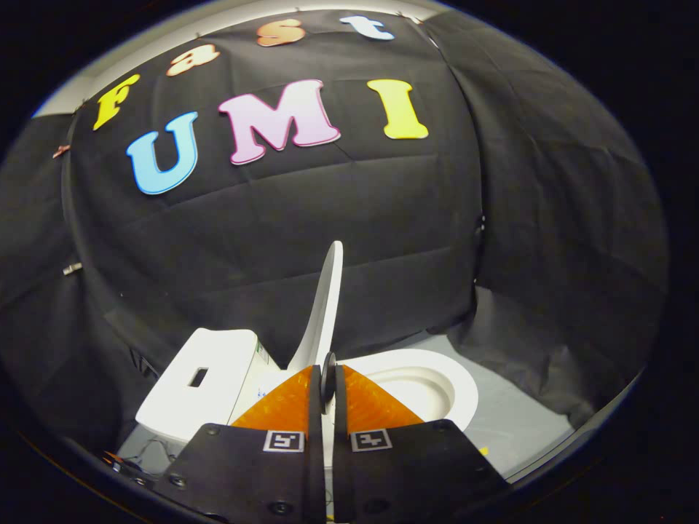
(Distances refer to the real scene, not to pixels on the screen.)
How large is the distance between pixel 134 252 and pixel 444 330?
1464 mm

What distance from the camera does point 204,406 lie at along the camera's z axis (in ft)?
0.90

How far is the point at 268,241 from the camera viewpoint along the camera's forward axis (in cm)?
75.1

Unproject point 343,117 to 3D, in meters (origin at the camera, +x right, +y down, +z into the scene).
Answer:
(-0.007, -0.536, 0.638)

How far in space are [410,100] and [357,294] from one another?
85.3 cm

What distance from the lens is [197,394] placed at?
0.30 meters

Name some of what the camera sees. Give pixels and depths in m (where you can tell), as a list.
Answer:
- white seat ring (453,382)
- white tank (198,378): 0.348 m
- white toilet lid (325,306)

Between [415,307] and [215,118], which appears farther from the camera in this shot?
[415,307]

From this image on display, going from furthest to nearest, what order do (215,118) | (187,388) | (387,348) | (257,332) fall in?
(387,348), (257,332), (215,118), (187,388)

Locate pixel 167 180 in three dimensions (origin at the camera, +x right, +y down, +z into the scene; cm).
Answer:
(-61.9, -34.0, 60.5)

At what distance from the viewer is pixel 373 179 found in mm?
727

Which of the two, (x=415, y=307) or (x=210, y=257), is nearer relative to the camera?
(x=210, y=257)

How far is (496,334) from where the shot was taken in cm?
89.8

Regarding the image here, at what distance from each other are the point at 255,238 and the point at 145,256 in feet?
1.61

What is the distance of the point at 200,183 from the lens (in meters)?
0.64

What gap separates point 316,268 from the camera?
81.1 centimetres

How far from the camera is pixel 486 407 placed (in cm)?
59.4

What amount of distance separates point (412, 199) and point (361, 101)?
43.1cm
